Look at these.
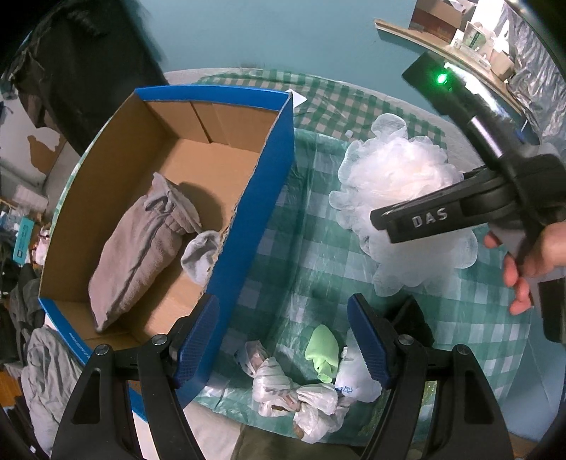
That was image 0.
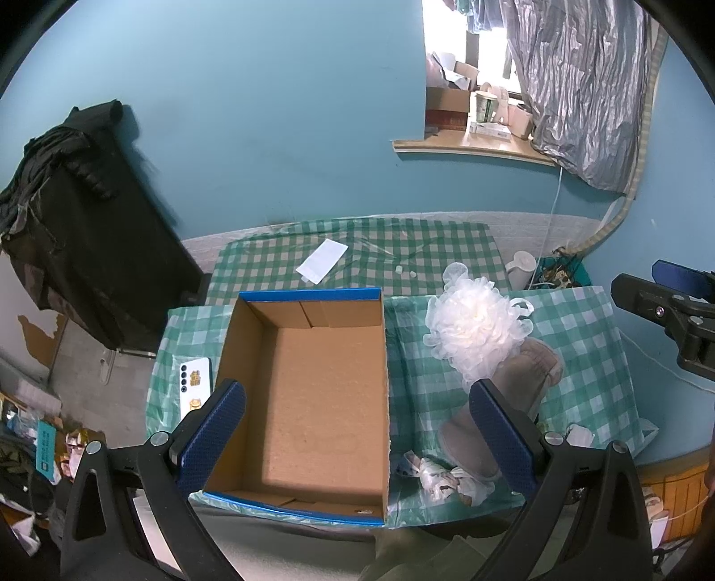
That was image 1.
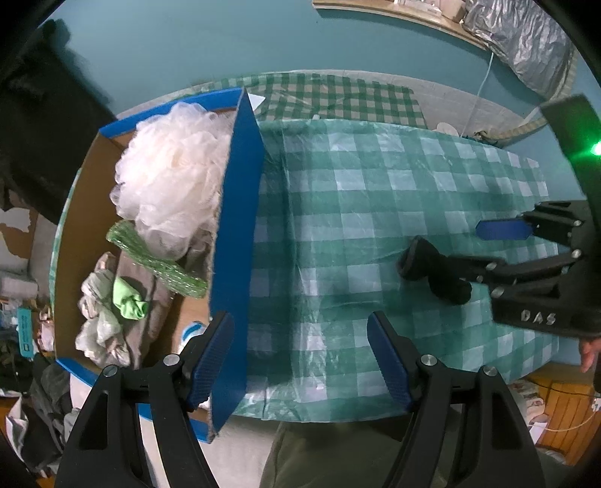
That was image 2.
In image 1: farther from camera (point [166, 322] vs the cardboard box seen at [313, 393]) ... point [166, 322]
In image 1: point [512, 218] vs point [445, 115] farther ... point [512, 218]
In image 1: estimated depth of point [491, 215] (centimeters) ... 101
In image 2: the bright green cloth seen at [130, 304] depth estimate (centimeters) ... 20
